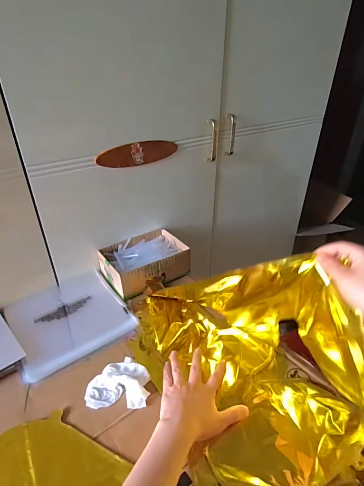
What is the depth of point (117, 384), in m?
0.45
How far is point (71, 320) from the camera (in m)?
0.59
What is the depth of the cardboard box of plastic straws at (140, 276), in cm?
70.6
